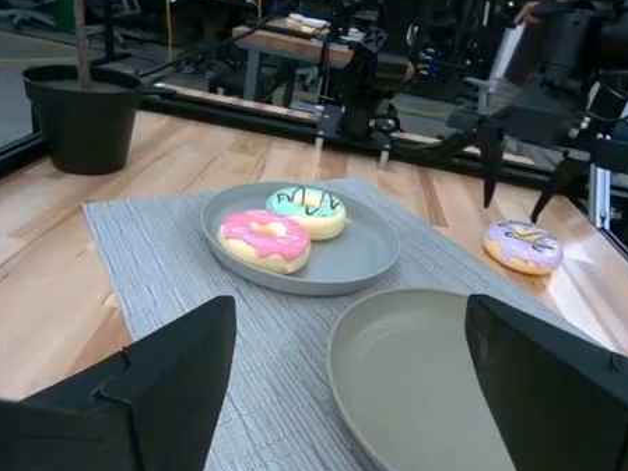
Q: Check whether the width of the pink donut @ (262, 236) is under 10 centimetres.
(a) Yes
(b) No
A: a
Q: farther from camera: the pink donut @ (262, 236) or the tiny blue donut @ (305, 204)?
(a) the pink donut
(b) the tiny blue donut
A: b
